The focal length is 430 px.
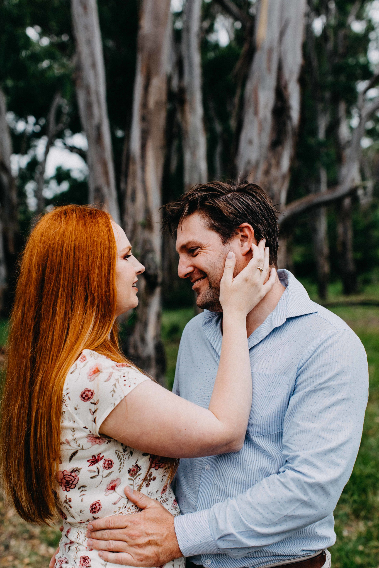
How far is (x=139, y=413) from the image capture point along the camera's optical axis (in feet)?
4.42

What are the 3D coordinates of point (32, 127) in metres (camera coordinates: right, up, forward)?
(-5.79, 5.81, 16.00)

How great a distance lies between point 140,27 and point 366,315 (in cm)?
1091

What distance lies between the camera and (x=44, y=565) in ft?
12.0

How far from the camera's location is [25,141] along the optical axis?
52.4 feet

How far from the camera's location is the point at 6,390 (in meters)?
1.62

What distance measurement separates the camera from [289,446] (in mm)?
1455

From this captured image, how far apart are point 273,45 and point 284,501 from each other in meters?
4.10

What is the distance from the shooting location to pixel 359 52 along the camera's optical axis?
17514 millimetres

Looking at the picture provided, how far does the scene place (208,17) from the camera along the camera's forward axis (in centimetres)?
1239

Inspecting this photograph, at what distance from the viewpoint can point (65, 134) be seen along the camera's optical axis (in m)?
15.6

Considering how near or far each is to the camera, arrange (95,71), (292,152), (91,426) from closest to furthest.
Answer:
(91,426), (292,152), (95,71)

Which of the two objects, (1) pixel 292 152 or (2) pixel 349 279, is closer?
(1) pixel 292 152

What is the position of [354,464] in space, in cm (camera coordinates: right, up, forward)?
(172, -188, 449)

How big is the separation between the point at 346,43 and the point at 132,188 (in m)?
14.4

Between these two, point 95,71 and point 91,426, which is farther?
point 95,71

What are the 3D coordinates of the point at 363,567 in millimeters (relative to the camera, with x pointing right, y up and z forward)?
(1309, -2127, 3235)

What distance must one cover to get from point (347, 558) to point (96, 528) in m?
2.73

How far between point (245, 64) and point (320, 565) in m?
4.43

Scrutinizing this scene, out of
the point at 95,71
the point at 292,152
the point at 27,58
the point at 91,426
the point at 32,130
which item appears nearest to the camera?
the point at 91,426

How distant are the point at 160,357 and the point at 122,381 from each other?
153 inches

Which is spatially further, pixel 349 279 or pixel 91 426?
pixel 349 279

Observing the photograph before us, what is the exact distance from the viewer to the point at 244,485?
1.58 m
